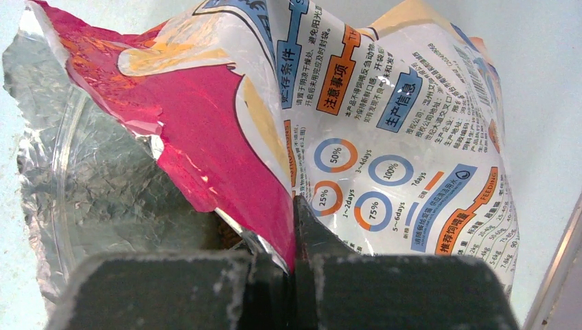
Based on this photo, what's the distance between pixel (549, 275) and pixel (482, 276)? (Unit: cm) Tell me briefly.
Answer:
Around 45.8cm.
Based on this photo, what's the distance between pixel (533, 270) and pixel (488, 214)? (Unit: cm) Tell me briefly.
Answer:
Around 25.8cm.
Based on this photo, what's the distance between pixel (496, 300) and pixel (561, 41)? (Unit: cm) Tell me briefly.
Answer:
Around 46.9cm.
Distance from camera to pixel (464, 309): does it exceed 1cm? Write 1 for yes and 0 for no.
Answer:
1
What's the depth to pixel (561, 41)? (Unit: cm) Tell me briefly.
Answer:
35.2cm from the camera.
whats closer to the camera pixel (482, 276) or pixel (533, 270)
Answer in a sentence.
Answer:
It looks like pixel (482, 276) is nearer.
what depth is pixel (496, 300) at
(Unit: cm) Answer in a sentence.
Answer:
Its depth is about 3.1cm.
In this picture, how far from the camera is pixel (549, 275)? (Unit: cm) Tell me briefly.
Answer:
Close to 36.1cm.
